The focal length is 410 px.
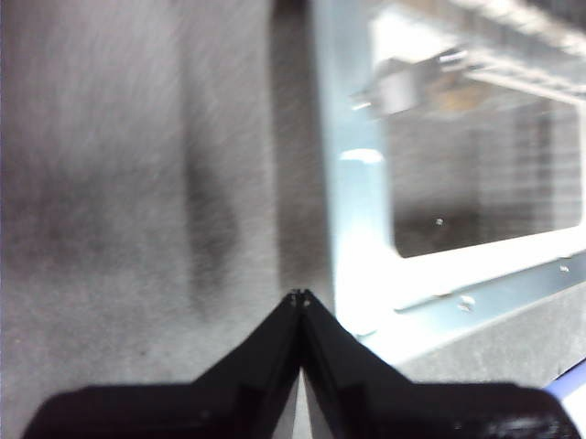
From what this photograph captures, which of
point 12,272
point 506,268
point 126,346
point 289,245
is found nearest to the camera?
point 12,272

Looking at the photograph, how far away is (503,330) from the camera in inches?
12.51

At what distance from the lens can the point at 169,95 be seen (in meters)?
0.161

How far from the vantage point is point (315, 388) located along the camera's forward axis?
97mm

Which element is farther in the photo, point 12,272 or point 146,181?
point 146,181

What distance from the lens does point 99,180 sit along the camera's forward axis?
14.6cm

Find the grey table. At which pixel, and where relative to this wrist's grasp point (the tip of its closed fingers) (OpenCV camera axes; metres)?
(111, 230), offset (-0.068, -0.026, 0.026)

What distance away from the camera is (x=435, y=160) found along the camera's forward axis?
26.1cm

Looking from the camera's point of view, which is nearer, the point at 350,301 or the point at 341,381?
the point at 341,381

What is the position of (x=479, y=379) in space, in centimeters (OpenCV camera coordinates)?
(12.9, 11.5, 30.1)

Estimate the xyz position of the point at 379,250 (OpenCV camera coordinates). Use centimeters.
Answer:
(3.2, 1.2, 16.5)

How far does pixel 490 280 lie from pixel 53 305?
201 millimetres

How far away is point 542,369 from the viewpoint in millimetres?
363

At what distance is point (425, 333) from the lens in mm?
179

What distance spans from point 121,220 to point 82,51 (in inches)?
2.35

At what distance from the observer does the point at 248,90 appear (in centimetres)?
18.1

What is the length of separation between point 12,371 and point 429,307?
0.522 feet

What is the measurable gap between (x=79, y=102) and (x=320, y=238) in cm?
11.7
